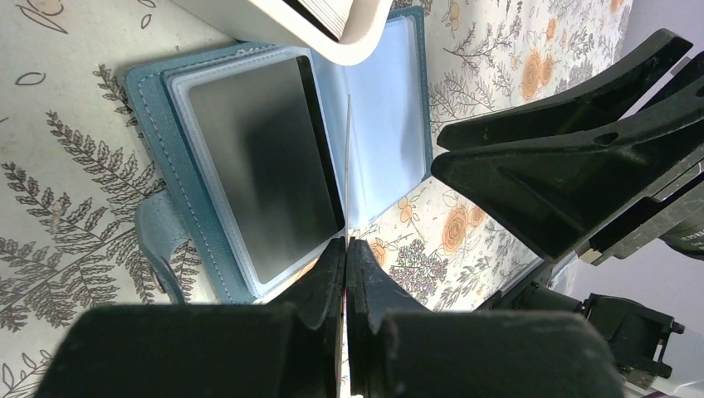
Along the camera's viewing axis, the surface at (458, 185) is 19 centimetres out.
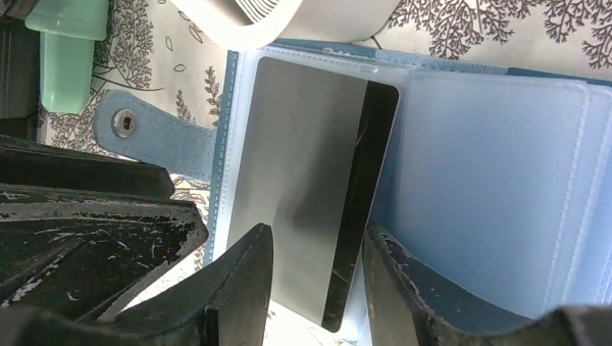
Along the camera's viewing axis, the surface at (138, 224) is 13 centimetres out.
